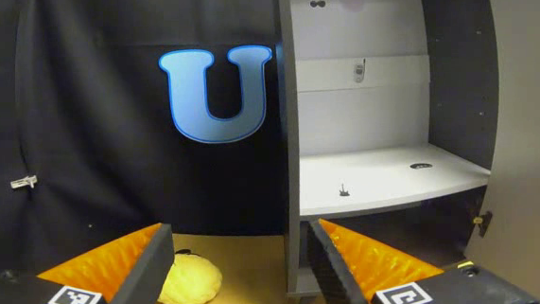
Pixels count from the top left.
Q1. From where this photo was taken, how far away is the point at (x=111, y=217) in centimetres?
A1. 89.8

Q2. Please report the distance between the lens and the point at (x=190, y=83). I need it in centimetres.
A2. 80.9

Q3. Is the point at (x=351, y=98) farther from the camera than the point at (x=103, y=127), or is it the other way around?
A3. point at (x=103, y=127)

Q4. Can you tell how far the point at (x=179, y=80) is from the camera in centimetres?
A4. 80.2

